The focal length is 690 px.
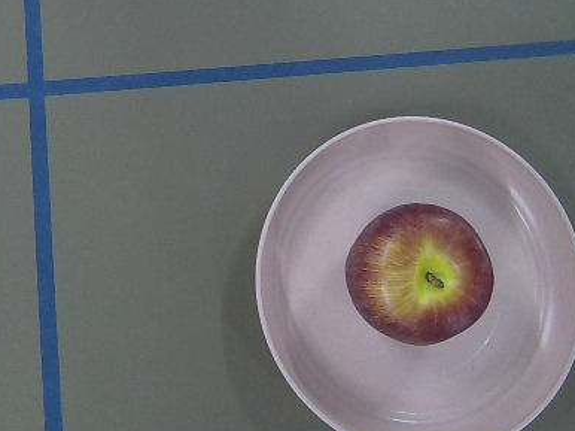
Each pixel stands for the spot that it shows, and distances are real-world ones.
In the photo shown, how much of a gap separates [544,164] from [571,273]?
74 millimetres

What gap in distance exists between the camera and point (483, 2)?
47.4cm

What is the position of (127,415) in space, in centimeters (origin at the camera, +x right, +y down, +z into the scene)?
(-9.5, 11.8, 41.4)

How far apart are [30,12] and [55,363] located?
0.223m

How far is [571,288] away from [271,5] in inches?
10.28

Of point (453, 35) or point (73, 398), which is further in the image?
point (453, 35)

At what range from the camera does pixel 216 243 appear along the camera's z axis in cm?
43.2

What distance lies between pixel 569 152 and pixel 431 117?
3.75 inches

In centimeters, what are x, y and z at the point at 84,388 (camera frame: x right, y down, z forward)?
(-12.1, 10.2, 41.2)

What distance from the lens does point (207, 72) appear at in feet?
1.458

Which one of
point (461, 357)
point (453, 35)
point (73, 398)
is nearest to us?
point (73, 398)

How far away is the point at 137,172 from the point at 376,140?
15.1cm

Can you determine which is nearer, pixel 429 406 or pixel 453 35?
pixel 429 406

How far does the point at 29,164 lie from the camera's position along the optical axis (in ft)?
1.389

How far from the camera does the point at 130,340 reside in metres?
0.419

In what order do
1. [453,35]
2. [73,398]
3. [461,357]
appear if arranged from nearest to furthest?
[73,398] < [461,357] < [453,35]

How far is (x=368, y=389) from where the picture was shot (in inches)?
16.84

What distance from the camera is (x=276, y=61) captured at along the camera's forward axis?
451 millimetres

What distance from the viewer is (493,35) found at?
1.548 feet

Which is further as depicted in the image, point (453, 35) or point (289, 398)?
point (453, 35)

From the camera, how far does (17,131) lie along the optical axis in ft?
1.393

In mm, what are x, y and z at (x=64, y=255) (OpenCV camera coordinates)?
(-136, 25, 420)
